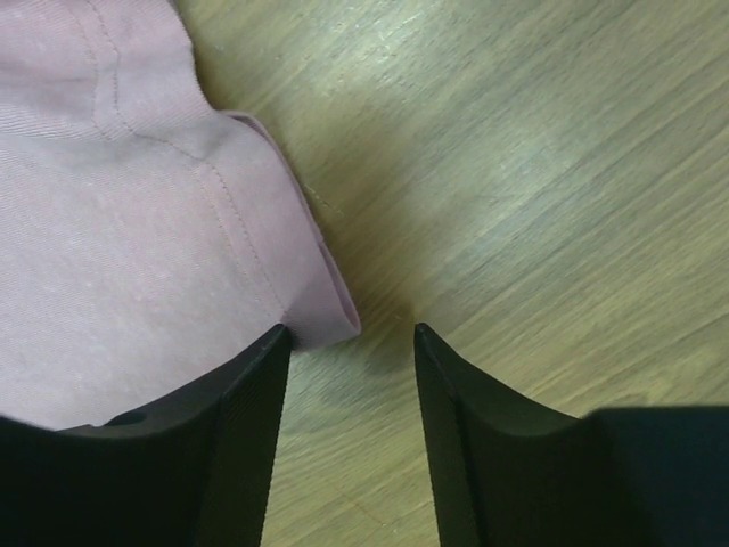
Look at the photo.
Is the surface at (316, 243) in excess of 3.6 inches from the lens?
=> yep
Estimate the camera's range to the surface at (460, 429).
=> approx. 76 millimetres
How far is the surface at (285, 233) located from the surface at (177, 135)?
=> approx. 42 millimetres
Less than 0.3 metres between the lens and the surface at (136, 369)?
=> yep
